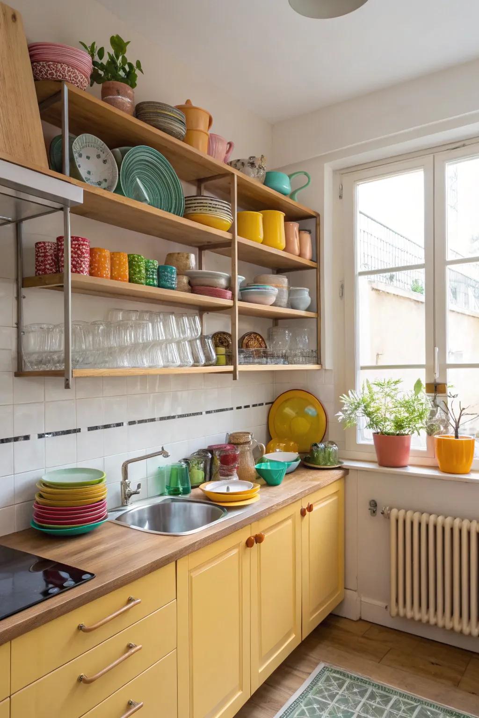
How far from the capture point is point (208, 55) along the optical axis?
245 cm

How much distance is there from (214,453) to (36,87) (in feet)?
5.41

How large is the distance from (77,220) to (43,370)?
646 millimetres

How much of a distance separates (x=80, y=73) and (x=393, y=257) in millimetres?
1889

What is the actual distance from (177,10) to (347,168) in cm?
132

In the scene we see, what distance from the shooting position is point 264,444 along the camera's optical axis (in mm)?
2986

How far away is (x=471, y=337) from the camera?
8.63ft

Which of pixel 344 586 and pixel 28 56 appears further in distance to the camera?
pixel 344 586

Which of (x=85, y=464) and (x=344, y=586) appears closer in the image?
(x=85, y=464)

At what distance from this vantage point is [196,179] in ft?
8.02

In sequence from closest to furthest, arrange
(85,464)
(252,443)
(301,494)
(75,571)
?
1. (75,571)
2. (85,464)
3. (301,494)
4. (252,443)

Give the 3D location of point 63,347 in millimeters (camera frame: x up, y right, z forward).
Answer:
(38, -591, 1706)

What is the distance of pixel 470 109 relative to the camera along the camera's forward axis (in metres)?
2.50

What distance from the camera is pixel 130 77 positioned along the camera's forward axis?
6.34 feet

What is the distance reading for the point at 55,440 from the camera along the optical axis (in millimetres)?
1851

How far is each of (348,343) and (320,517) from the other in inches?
40.3

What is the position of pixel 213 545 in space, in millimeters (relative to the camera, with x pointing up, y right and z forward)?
(-650, -92, 1770)

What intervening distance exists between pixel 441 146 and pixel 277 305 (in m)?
1.23

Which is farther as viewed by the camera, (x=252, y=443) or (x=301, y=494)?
(x=252, y=443)

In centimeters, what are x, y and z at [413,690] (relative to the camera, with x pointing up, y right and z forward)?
(-144, 76, 221)

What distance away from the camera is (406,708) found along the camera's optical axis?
210 centimetres

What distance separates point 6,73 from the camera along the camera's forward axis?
1466 millimetres

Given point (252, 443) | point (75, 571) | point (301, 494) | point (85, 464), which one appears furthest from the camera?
point (252, 443)
